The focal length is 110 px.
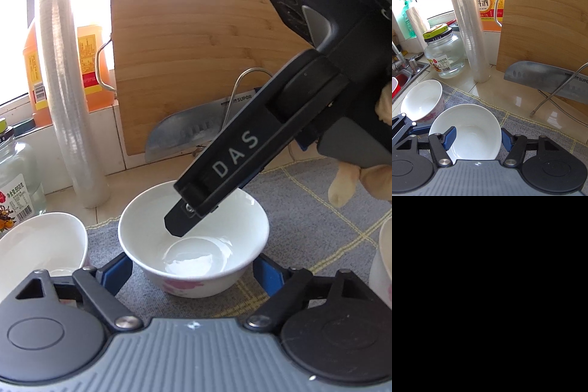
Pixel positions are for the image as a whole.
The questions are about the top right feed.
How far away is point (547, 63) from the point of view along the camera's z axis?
0.156 meters

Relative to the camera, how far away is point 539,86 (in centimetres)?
17.8

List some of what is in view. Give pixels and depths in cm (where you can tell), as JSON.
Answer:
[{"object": "cleaver", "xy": [549, 81], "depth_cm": 16.1}, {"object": "glass jar", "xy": [444, 55]}, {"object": "wooden cutting board", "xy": [549, 33], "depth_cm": 13.2}]

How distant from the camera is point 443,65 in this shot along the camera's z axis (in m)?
0.278

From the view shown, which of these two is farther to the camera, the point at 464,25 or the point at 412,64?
the point at 412,64

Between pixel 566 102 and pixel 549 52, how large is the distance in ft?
0.283

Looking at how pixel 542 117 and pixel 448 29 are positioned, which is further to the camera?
pixel 448 29

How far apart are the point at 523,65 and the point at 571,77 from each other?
3.26 inches

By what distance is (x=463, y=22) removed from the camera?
0.172 m

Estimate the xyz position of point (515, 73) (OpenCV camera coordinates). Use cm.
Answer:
(4.7, -4.4, 19.6)

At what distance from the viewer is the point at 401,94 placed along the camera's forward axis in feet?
1.003

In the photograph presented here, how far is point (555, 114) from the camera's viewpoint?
0.204 metres

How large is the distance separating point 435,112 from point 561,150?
203mm

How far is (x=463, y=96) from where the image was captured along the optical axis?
26.0 cm

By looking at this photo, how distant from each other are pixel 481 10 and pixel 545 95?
0.237m

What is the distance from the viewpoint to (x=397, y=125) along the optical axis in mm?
126

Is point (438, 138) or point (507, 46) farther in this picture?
point (507, 46)

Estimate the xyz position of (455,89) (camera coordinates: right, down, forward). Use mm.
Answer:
(-89, -23, 279)
